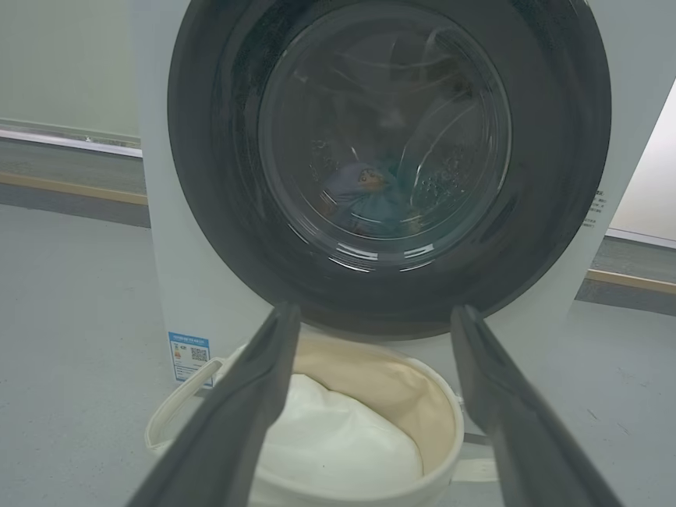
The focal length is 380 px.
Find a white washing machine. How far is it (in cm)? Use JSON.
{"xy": [302, 123], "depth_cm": 49.0}
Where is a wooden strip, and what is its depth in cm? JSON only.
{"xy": [4, 178], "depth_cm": 121.1}
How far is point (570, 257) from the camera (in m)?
0.497
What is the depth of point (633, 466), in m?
0.697
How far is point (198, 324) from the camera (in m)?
0.599
